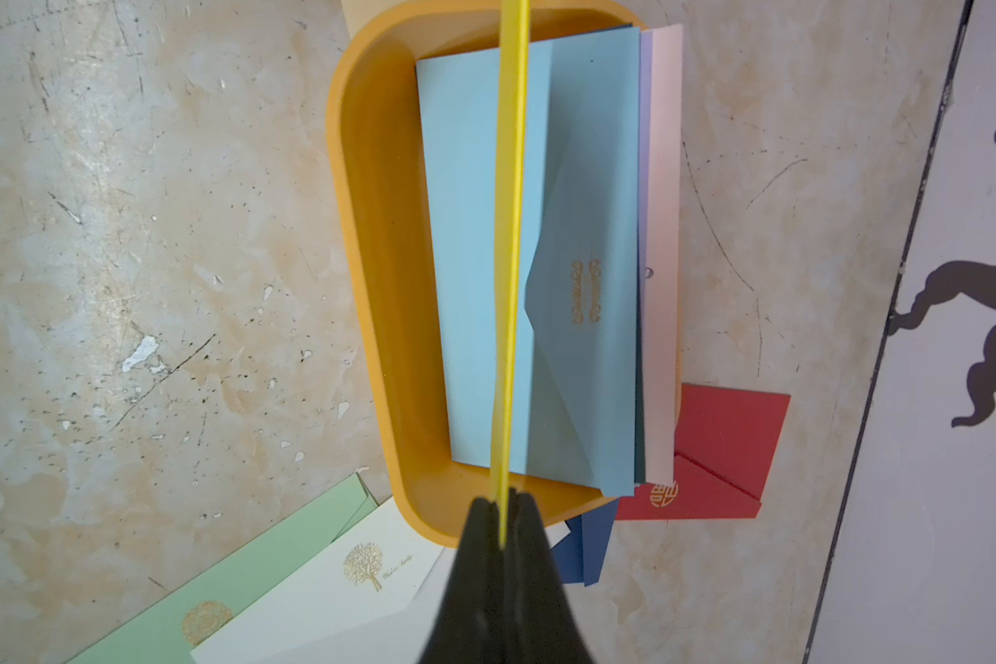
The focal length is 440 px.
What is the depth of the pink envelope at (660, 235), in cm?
21.0
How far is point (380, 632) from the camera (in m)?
0.301
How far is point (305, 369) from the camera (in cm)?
25.2
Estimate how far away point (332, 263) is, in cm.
24.5
